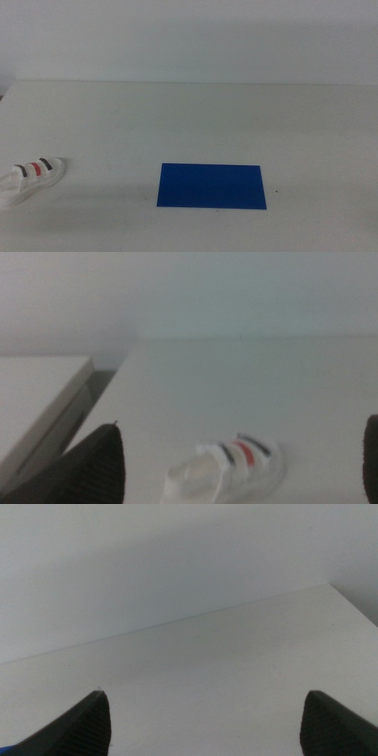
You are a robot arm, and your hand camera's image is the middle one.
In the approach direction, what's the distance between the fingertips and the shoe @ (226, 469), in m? 0.175 m.
